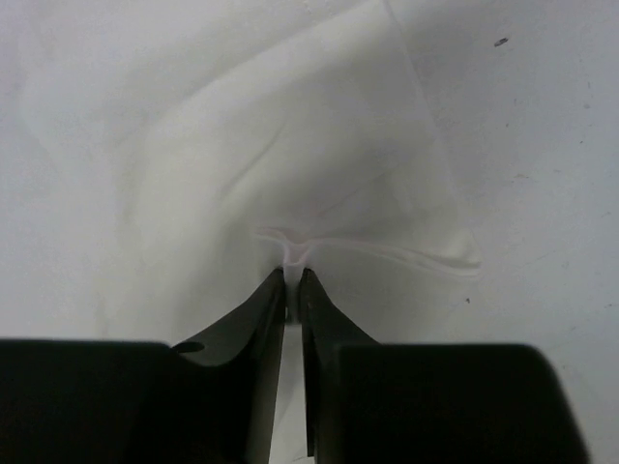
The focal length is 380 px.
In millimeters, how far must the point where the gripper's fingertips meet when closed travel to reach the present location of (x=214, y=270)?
32

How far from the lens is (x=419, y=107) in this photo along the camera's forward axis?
5.03 inches

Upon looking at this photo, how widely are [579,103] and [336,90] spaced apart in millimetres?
84

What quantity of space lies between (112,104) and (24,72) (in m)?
0.028

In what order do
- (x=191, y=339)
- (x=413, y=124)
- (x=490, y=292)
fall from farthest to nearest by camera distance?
(x=490, y=292) → (x=413, y=124) → (x=191, y=339)

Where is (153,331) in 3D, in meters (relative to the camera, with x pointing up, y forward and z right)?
(-0.040, 0.161, -0.067)

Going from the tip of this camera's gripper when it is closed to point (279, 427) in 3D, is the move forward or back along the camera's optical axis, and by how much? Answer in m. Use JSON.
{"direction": "forward", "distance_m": 0.036}

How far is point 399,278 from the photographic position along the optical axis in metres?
0.154

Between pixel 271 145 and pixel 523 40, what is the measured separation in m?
0.088

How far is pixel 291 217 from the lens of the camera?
0.467 feet

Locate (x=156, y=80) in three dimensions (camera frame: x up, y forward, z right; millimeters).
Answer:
(51, 122, -50)

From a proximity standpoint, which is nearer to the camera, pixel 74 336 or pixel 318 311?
pixel 318 311

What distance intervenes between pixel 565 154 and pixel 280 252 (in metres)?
0.111

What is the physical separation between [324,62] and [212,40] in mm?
36

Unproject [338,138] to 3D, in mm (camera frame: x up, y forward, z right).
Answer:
(34, 131, 10)

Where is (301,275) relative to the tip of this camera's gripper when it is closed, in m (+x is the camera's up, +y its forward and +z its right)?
(0.001, 0.003, 0.003)

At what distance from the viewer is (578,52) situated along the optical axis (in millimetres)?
122

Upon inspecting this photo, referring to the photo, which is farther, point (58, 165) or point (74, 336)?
point (74, 336)

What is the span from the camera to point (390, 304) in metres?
0.159

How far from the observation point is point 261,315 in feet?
0.320

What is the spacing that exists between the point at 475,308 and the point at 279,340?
3.39 inches

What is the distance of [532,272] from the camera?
0.155 metres

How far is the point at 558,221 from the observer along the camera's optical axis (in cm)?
14.6

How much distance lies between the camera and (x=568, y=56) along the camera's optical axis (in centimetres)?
12.2

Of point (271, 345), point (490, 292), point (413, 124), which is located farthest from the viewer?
point (490, 292)

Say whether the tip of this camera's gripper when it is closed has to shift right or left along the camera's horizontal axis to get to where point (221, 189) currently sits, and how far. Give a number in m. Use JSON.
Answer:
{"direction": "left", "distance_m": 0.026}

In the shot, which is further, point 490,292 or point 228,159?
point 490,292
